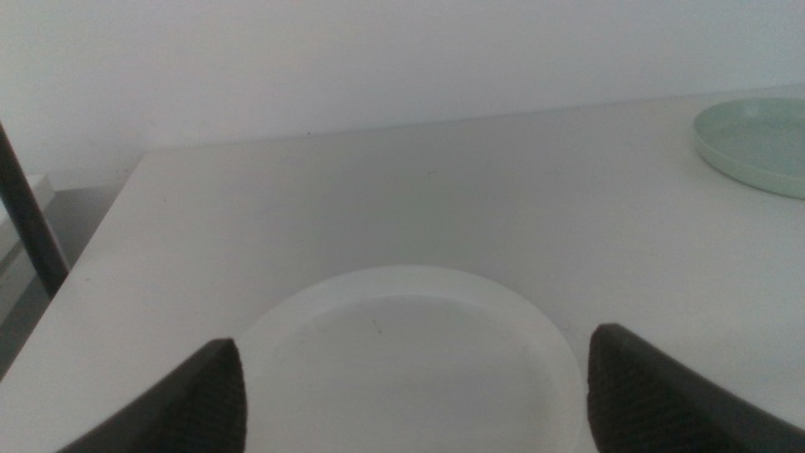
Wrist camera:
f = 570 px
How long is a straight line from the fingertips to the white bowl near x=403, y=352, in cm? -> 20.9 cm.
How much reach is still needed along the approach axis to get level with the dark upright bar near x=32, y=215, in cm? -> 27.8 cm.
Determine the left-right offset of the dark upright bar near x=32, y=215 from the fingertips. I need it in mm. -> Left by 263 mm.
